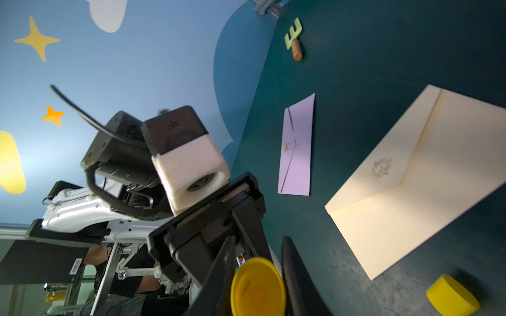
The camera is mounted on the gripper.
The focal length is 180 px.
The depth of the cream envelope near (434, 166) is 20.4 cm.
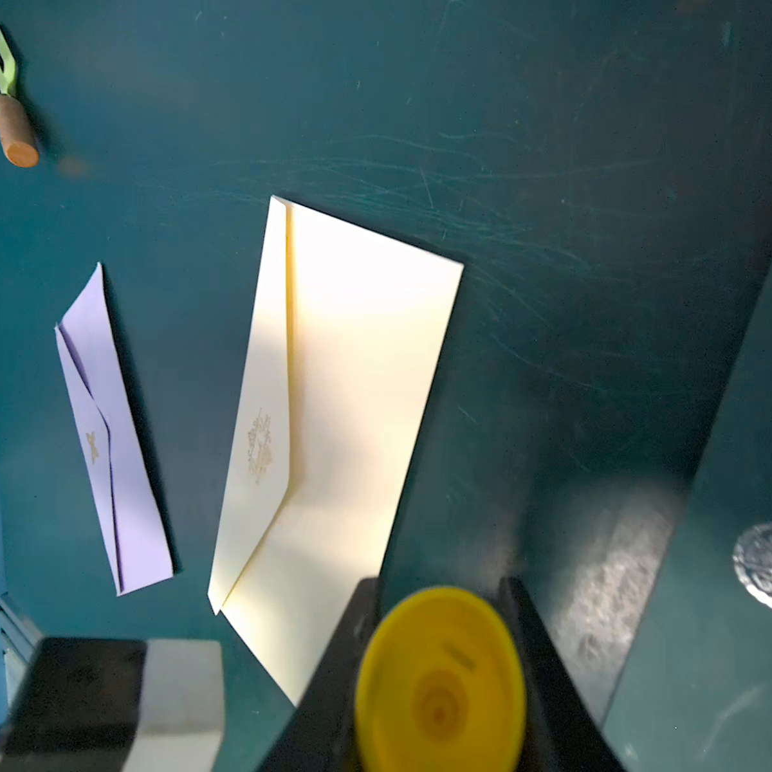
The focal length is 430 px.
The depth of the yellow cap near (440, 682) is 6.8 cm.
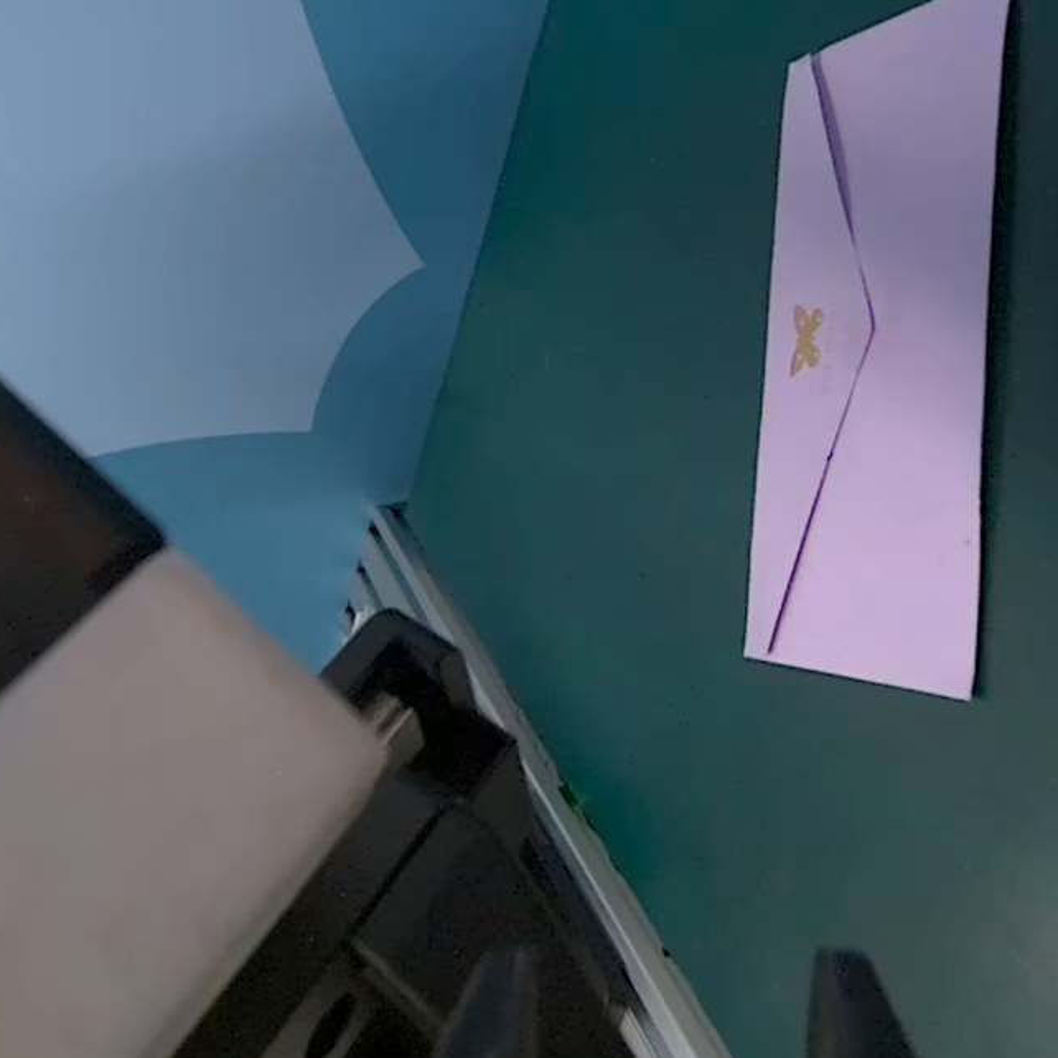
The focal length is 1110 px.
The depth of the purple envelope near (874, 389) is 38.1 cm.
